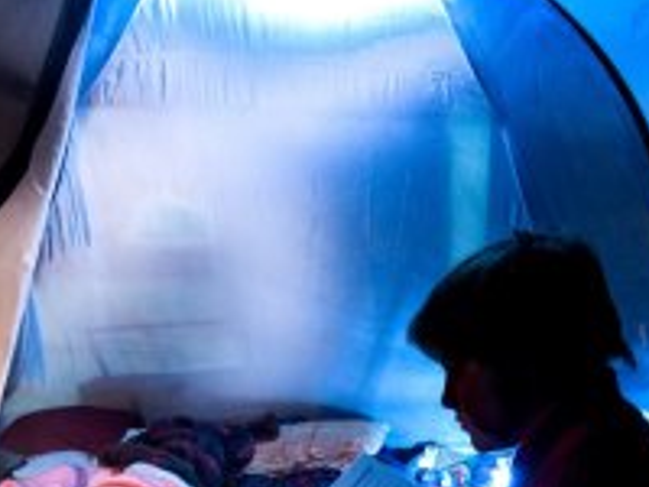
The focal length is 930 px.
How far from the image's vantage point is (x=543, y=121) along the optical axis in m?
2.46

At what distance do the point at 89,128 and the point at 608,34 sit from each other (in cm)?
142

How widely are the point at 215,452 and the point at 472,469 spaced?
690 millimetres

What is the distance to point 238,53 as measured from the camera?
8.80ft

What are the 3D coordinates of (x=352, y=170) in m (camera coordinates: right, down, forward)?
(0.09, -0.20, 2.75)

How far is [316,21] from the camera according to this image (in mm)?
2680

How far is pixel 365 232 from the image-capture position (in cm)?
276

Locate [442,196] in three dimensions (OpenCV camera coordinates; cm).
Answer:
(36, -13, 275)

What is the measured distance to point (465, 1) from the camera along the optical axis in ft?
8.40

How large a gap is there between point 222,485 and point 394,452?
508 mm

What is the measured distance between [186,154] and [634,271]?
1.28 metres

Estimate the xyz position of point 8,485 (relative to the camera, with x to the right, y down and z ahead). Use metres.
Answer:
(-0.72, 0.56, 2.20)

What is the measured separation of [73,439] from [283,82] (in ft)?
3.76

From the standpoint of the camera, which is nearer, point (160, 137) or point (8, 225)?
point (8, 225)

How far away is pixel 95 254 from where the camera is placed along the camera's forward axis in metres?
2.69

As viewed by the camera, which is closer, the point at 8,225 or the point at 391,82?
the point at 8,225

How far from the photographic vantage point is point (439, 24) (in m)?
2.71

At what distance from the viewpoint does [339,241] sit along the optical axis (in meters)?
2.75

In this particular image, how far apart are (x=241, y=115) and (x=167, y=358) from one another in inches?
28.8

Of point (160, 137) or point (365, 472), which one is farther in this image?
point (160, 137)

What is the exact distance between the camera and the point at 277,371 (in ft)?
9.23
